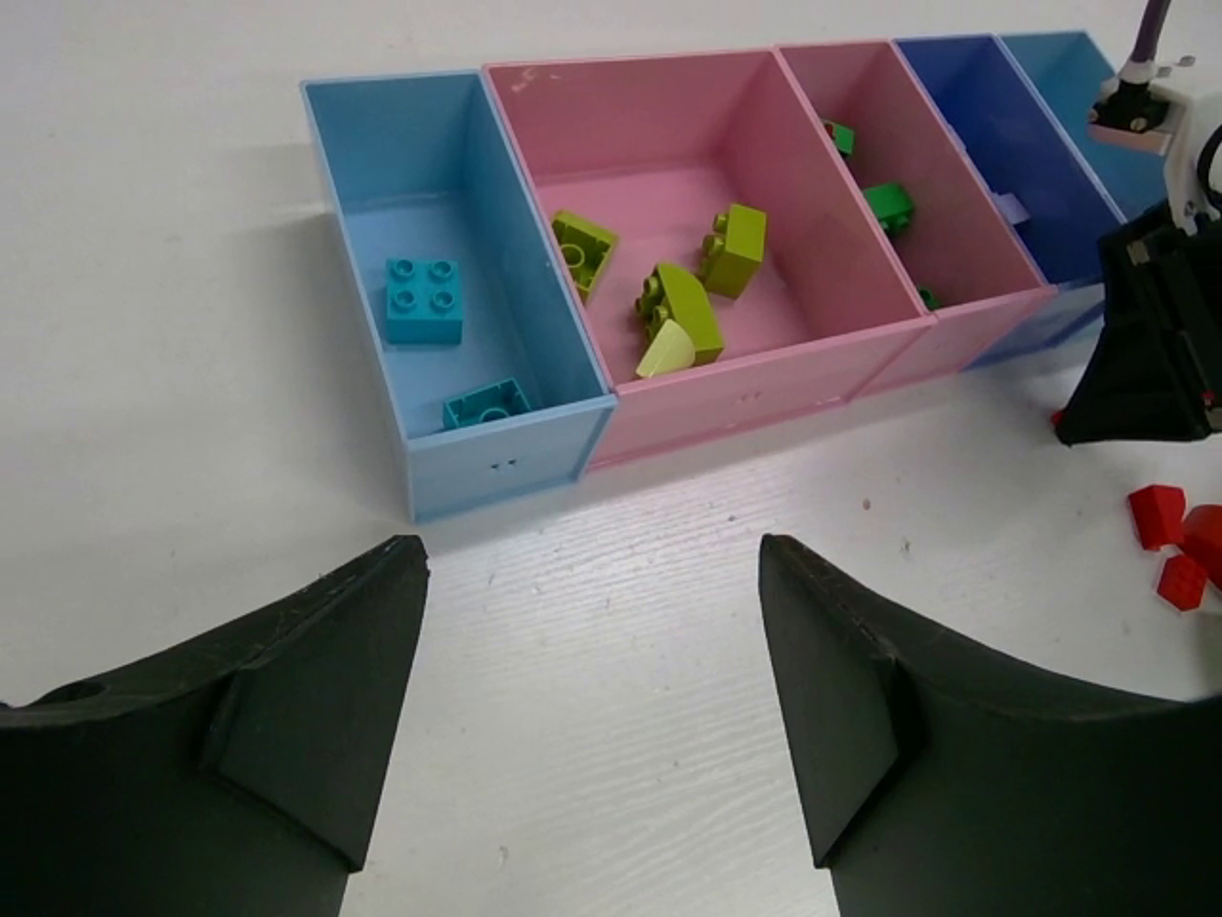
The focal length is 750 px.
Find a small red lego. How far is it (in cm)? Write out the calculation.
Pixel: (1159, 505)
Edges: (1157, 486), (1157, 549)
Apparent span = 549 - 486 = 63 px
Actual span ≈ 3.3 cm
Depth = focal length * actual span / apparent span = 750 * 3.3 / 63 = 39.3 cm
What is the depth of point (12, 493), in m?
0.270
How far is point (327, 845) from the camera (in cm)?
10.0
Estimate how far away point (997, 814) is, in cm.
5.7
